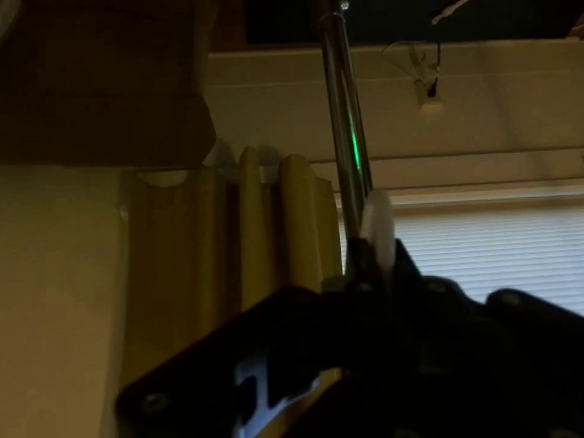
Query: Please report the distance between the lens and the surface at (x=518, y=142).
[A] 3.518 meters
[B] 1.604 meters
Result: B
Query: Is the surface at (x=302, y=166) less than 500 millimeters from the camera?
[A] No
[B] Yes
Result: A
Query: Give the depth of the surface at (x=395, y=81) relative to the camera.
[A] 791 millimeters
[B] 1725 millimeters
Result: B
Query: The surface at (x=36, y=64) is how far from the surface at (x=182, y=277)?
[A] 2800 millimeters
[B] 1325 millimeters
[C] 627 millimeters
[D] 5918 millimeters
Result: C
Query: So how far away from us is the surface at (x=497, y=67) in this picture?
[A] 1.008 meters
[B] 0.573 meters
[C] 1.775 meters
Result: C
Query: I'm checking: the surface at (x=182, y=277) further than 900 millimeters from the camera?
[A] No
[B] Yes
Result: B
